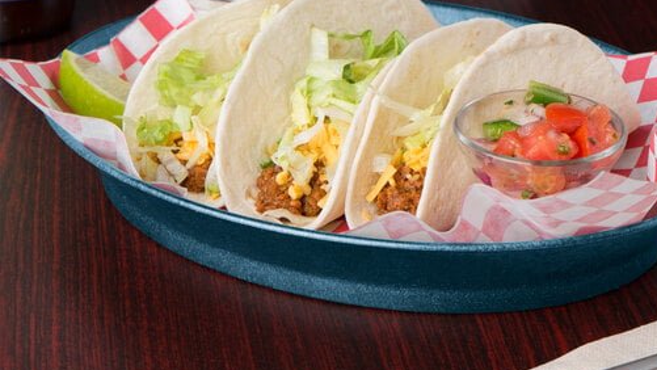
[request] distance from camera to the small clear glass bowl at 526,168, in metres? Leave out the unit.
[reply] 0.898
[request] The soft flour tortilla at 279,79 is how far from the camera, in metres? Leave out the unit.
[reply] 0.970
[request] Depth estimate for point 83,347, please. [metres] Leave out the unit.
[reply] 0.899
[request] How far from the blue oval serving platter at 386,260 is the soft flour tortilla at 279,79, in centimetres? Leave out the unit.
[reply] 11.9
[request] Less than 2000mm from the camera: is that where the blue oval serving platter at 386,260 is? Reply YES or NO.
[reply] YES
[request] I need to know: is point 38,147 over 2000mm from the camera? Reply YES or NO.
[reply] NO
